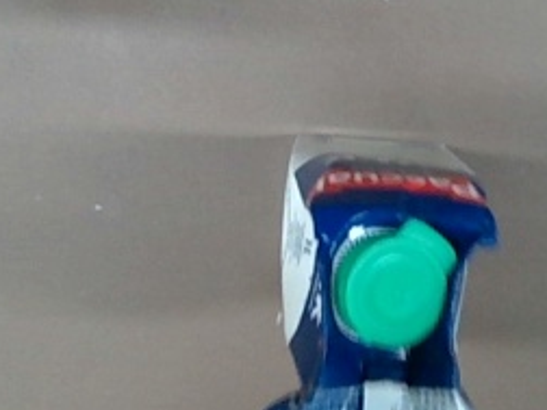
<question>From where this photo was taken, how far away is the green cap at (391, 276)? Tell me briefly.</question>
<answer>Around 9.1 in.</answer>
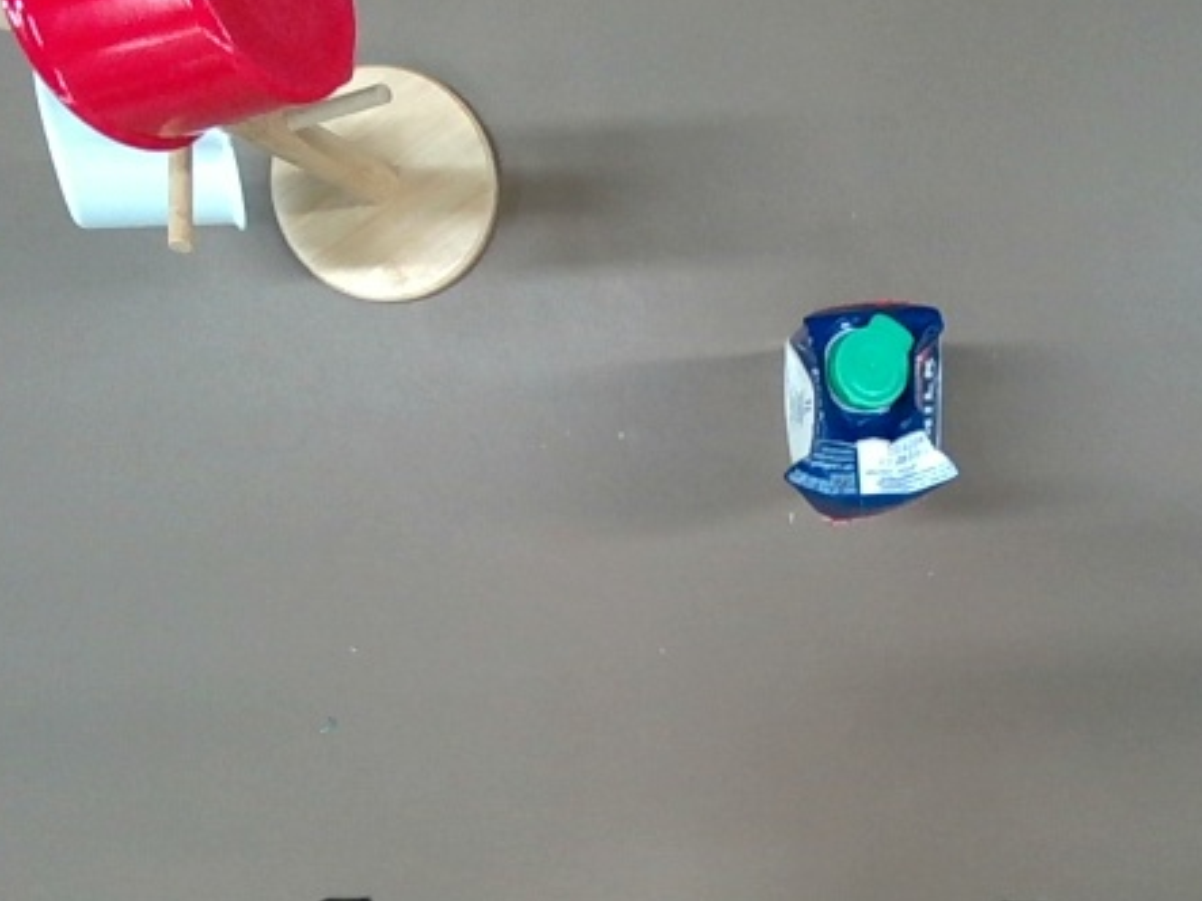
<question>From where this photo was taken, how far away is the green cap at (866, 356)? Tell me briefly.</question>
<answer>Around 15.8 in.</answer>
